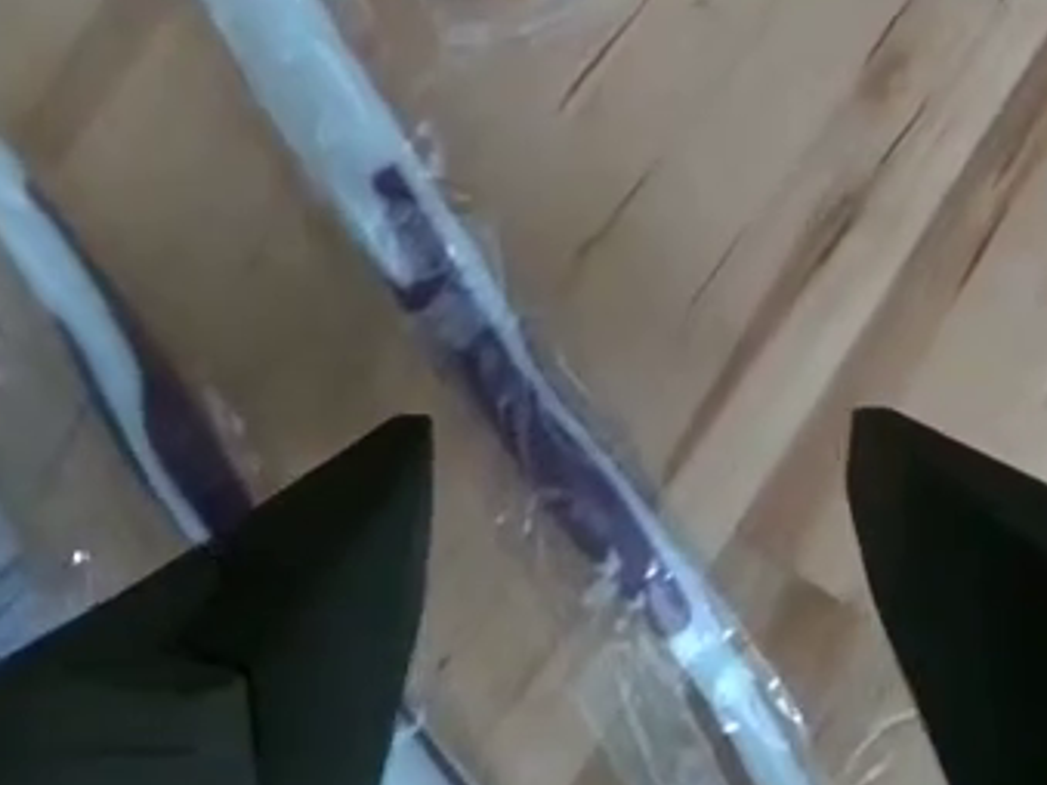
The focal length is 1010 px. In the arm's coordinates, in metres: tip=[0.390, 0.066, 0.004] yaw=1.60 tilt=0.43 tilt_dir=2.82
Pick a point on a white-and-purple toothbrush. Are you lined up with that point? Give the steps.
White-and-purple toothbrush: pixel (365, 183)
Spot straight below the gripper: (637, 436)
Offset right in the picture ≈ -0.032 m
Offset up in the picture ≈ 0.029 m
Picture right, in the arm's axes = (cos(yaw), sin(yaw)) = (cos(1.60), sin(1.60)) = (-0.029, 1.000)
Picture up, in the arm's axes = (-sin(yaw), cos(yaw)) = (-1.000, -0.029)
Move = offset right × picture right + offset up × picture up = -0.032 × (-0.029, 1.000) + 0.029 × (-1.000, -0.029) = (-0.028, -0.033) m
Goal = tip + move = (0.390, 0.066) + (-0.028, -0.033) = (0.362, 0.033) m
Distance to move = √((-0.028)² + (-0.033)²) = 0.043 m
Lined up (within 0.02 m)? 0.043 ≥ 0.02, so no
